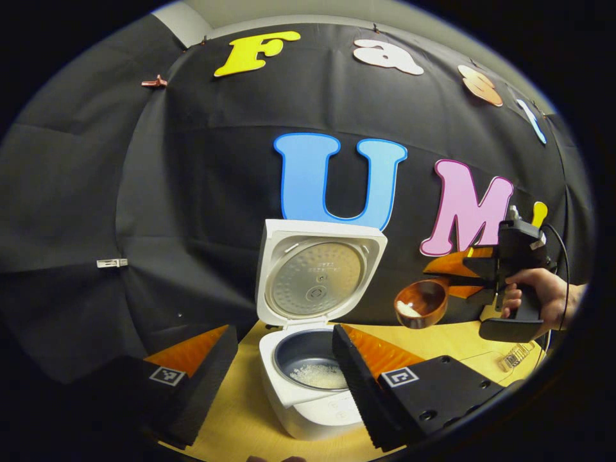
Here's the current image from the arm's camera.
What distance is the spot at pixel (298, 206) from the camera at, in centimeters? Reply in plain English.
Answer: Close to 51.6 cm.
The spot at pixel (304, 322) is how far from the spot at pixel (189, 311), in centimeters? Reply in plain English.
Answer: My estimate is 45.1 cm.
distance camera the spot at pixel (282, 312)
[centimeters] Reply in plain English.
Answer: Estimated at 37.4 cm.
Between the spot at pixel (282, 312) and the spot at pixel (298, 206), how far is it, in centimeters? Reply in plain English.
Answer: I get 28.9 cm.
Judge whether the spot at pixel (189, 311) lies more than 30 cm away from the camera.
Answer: yep
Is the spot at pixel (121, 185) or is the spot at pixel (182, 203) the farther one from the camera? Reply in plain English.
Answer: It would be the spot at pixel (182, 203).
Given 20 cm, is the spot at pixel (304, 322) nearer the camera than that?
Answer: nope
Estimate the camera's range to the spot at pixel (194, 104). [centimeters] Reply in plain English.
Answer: Approximately 44.6 cm.
